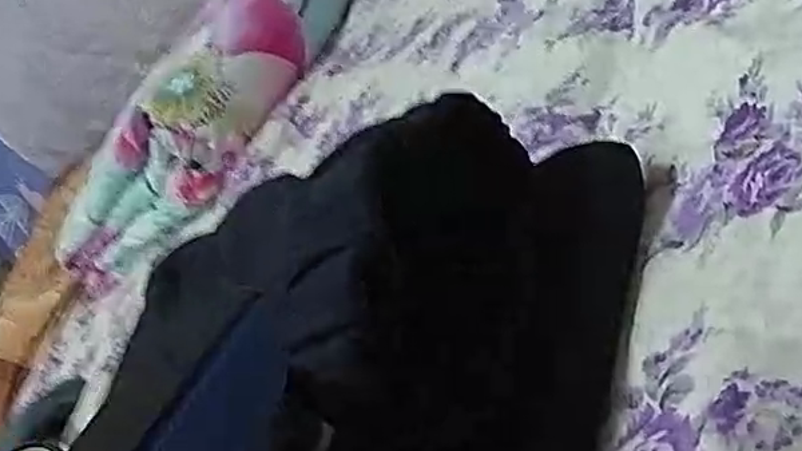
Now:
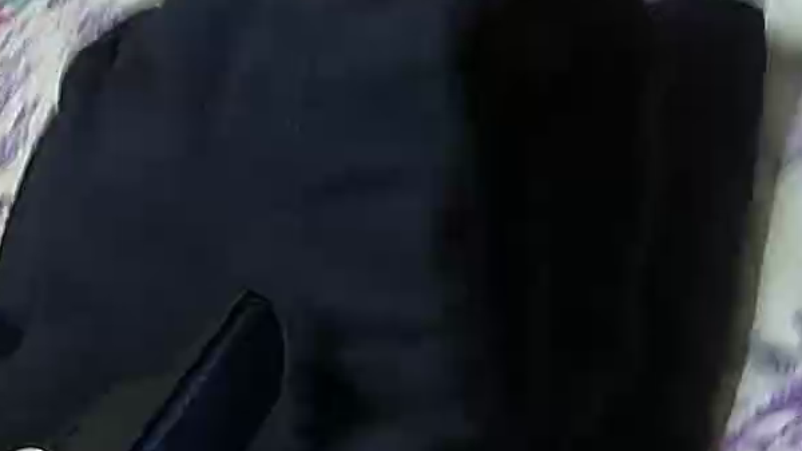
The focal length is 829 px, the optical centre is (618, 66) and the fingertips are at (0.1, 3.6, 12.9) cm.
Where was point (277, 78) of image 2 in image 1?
[267, 228]
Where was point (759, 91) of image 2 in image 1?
[641, 208]
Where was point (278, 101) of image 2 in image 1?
[269, 240]
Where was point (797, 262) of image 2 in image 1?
[649, 324]
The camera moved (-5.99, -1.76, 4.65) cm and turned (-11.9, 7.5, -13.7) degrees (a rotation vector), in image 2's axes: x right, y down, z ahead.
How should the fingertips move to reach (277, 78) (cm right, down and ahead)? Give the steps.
Same point in image 1: (267, 228)
Lens distortion: too large to triangulate
Estimated depth ≈ 14.4 cm
Right of the camera ≈ -6.3 cm
Down from the camera ≈ 0.2 cm
From the fingertips = (right, down, depth) - fingertips = (-6.3, 0.2, 14.4) - (0.1, 3.6, 12.9) = (-6.4, -3.4, 1.5) cm
Between the fingers? no
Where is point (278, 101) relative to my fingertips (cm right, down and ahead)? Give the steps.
Same point in image 1: (269, 240)
Lens distortion: too large to triangulate
Estimated depth ≈ 14.0 cm
Right of the camera ≈ -6.1 cm
Down from the camera ≈ 0.6 cm
From the fingertips = (right, down, depth) - fingertips = (-6.1, 0.6, 14.0) - (0.1, 3.6, 12.9) = (-6.2, -3.0, 1.1) cm
Between the fingers? no
